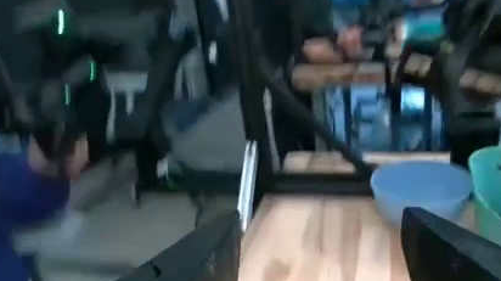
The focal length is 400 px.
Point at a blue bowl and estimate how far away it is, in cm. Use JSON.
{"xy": [431, 185], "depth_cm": 64.7}
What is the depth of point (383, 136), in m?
2.830
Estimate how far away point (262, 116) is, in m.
0.689
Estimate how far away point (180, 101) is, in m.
2.716
